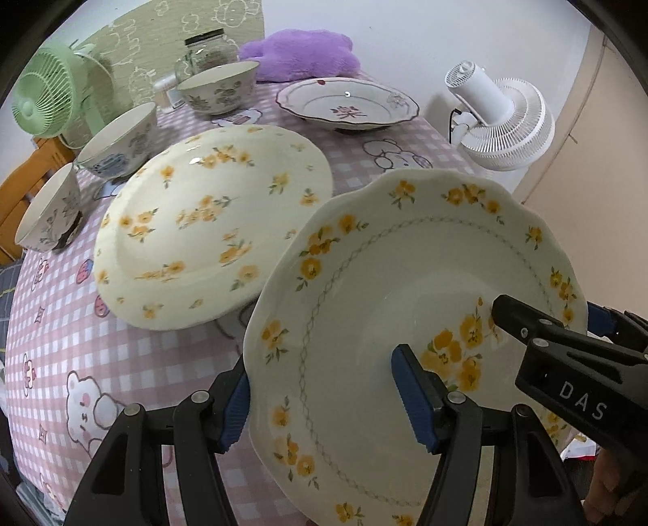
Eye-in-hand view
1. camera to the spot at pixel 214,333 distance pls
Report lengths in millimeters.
That's 143 mm.
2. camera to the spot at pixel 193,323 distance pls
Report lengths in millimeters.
That's 114 mm.
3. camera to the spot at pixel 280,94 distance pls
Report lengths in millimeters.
That's 239 mm.
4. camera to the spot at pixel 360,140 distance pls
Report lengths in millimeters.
That's 239 mm.
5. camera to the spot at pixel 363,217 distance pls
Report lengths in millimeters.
That's 109 mm.
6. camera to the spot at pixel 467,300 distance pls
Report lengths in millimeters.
That's 125 mm.
